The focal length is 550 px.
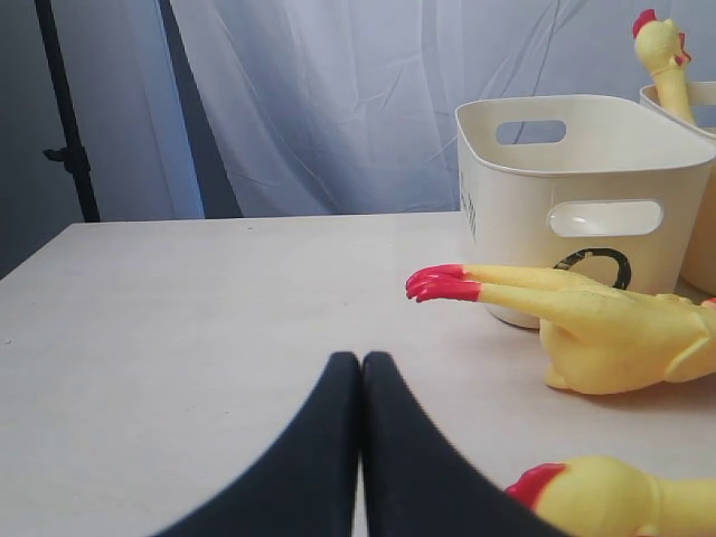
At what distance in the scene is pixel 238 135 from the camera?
93.3 centimetres

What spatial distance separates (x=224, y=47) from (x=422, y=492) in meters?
0.88

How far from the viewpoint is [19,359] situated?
481 millimetres

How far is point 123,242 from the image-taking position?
0.69 meters

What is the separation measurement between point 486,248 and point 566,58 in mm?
439

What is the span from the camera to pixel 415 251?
0.62m

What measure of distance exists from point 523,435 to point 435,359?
3.75 inches

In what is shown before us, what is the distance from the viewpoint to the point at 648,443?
0.36 m

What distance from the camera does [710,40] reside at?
0.73m

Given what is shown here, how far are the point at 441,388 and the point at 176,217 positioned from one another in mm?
843

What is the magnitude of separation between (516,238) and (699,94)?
1.170 ft

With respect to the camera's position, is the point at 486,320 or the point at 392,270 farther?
the point at 392,270

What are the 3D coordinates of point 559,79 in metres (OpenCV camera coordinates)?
(0.285, -0.229, 0.777)

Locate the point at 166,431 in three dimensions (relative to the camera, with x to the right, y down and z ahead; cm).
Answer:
(-13.5, 13.3, 39.5)

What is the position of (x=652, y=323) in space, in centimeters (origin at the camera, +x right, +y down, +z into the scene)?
(18.9, 5.1, 35.4)

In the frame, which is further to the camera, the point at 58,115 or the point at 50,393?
the point at 58,115

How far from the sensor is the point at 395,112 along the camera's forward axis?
827mm

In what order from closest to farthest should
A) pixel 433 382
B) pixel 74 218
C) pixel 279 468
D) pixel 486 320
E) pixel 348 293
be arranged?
pixel 279 468 → pixel 433 382 → pixel 486 320 → pixel 348 293 → pixel 74 218

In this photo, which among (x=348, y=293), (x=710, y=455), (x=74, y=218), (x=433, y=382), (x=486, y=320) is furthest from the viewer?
(x=74, y=218)

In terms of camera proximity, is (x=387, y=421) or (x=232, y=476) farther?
(x=232, y=476)

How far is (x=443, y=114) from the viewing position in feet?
2.68

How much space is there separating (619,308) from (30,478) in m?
0.40

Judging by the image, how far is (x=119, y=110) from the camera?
40.47 inches
